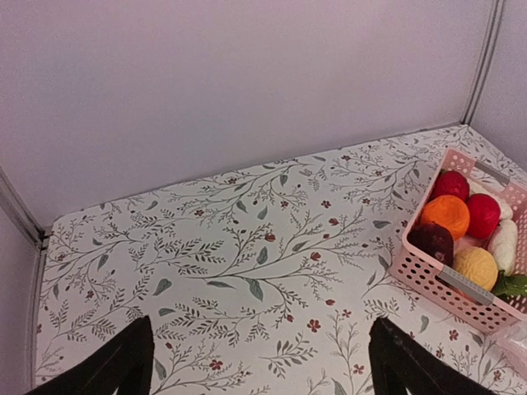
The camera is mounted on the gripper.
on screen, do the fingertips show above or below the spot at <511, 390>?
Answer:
Above
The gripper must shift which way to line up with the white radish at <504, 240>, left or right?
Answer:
right
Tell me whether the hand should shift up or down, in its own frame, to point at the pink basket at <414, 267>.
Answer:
down
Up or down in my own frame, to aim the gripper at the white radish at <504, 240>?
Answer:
down
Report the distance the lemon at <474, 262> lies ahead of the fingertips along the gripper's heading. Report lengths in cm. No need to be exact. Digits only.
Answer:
16
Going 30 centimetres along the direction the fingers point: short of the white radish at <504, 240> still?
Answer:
No
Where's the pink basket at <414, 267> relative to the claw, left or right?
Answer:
right
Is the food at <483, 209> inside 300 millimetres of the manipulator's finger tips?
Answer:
No
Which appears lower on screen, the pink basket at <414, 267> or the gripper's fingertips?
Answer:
The gripper's fingertips
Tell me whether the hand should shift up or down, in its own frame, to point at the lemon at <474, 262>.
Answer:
down
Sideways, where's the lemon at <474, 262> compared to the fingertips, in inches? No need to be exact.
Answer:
right: 11
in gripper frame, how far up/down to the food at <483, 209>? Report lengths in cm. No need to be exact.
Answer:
down: 9
